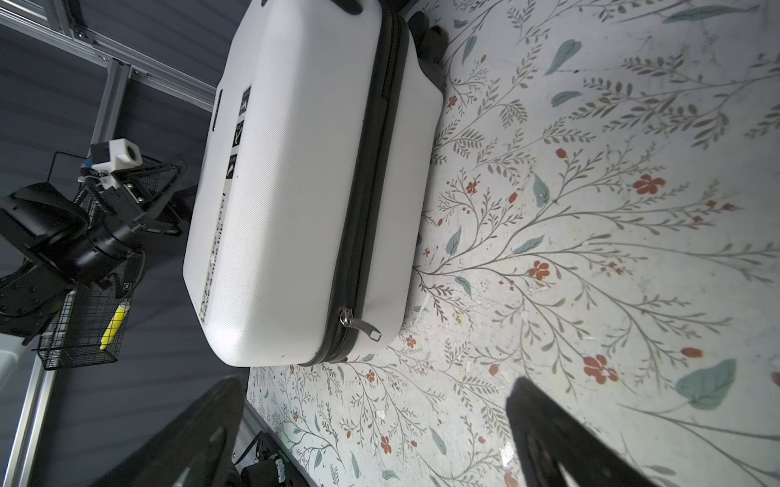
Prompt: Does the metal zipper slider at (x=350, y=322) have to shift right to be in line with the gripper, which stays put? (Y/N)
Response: Y.

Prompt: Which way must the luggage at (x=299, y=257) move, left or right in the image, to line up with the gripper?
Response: right

